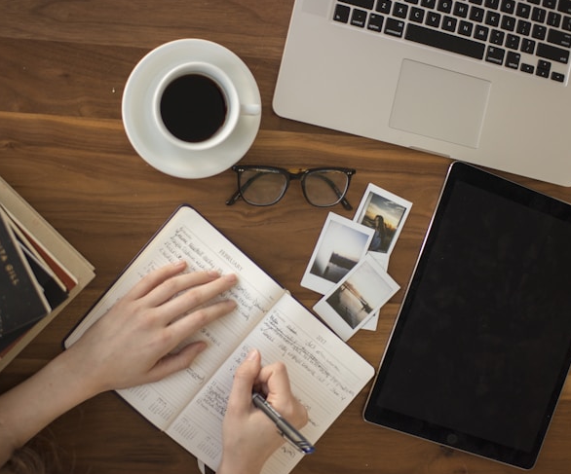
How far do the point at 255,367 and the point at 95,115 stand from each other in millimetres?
418

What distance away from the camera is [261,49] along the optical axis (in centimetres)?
79

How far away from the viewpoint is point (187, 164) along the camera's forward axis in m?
0.70

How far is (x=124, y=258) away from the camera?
2.56 ft

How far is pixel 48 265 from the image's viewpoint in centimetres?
71

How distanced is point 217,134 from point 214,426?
1.37ft

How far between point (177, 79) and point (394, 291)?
43cm

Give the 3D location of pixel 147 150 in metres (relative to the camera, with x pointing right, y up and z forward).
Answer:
(-0.17, 0.11, 0.69)

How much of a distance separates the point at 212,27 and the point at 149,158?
9.1 inches

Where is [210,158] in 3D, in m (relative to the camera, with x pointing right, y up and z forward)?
(-0.10, 0.10, 0.71)

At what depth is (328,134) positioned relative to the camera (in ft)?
2.64

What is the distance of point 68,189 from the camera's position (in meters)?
0.77

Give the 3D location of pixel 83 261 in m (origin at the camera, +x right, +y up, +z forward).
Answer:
(-0.28, -0.03, 0.76)

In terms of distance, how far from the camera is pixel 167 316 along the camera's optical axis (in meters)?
0.75

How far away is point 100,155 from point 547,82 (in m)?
0.66

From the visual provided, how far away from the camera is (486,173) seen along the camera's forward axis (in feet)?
2.63

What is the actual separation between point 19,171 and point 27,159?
21mm

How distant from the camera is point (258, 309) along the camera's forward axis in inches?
31.3
